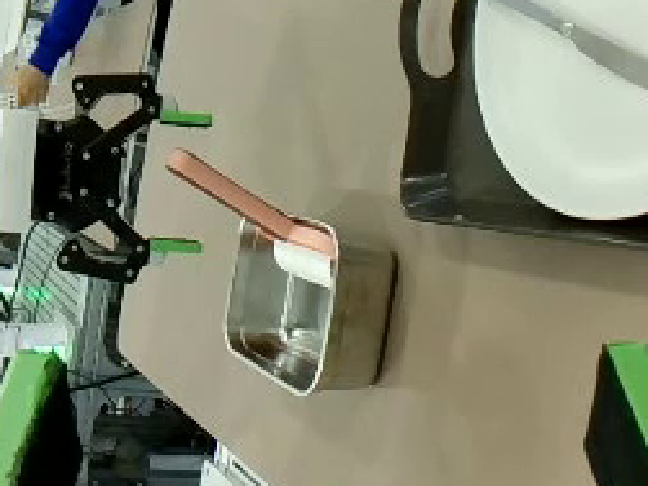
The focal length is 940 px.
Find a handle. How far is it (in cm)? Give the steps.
Position in the image: (189, 169)
Edge pixels: (168, 156), (332, 255)
Size in pixels = sqrt((332 - 168)^2 + (255 - 156)^2) = 192 px
Physical size: about 14.0 cm
Distance = focal length * physical size / size in pixels = 940 * 14.0 / 192 = 68.5 cm
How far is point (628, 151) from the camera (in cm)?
47.8
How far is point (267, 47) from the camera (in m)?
0.963
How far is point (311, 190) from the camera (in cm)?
82.1
